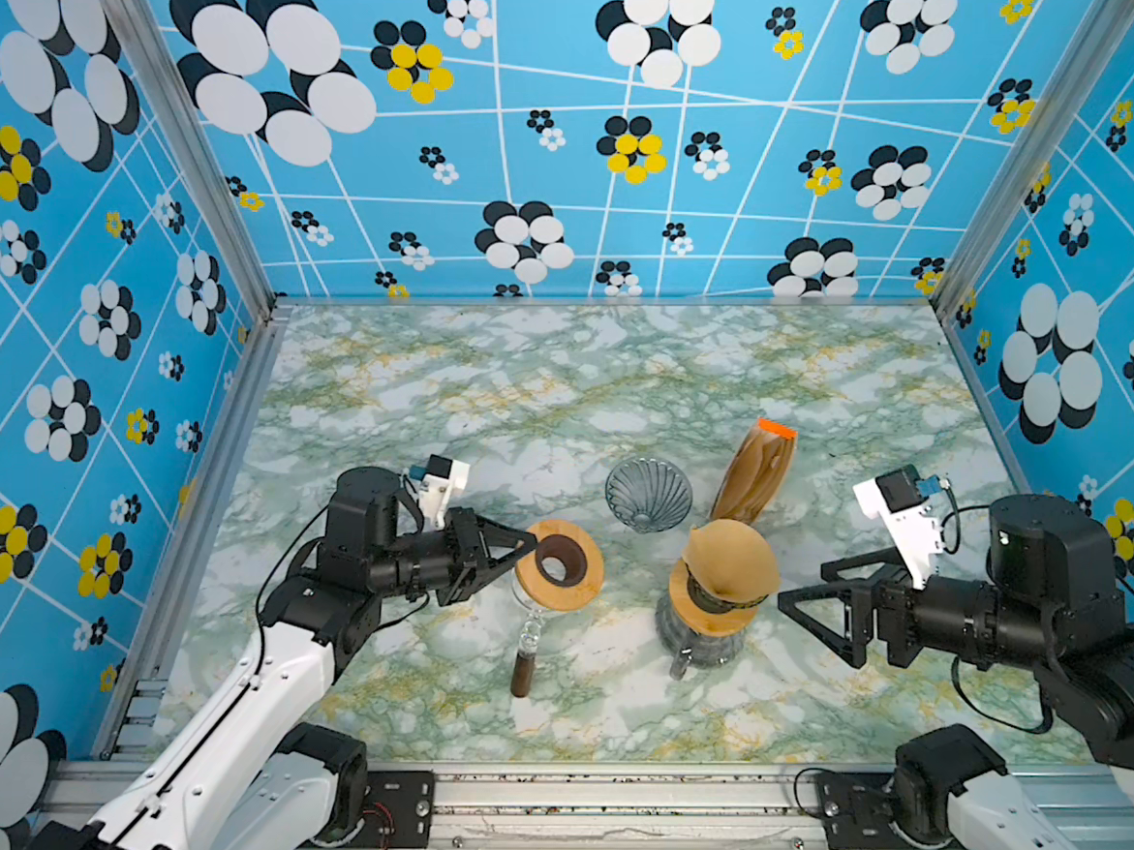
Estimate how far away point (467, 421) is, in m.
1.075
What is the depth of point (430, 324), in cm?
119.6
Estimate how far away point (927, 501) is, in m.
0.572
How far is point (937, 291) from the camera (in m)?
1.241
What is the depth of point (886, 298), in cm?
124.3
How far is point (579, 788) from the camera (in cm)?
78.1
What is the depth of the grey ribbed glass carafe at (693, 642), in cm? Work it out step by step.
Real size ≈ 9.4 cm
Edges: (655, 624), (731, 659)
Size in the image = sqrt((731 - 655)^2 + (659 - 624)^2) = 84 px
Focal length ≈ 710 px
Depth = focal length * real size / size in the image = 710 * 9.4 / 84 = 79.5 cm
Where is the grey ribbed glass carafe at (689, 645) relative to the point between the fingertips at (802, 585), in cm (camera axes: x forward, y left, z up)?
14.9, 7.5, -11.3
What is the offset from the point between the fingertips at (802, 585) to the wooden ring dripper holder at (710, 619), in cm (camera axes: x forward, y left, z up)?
13.8, 5.4, -8.0
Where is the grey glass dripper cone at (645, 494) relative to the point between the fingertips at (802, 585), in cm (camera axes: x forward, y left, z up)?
31.0, 10.4, 2.6
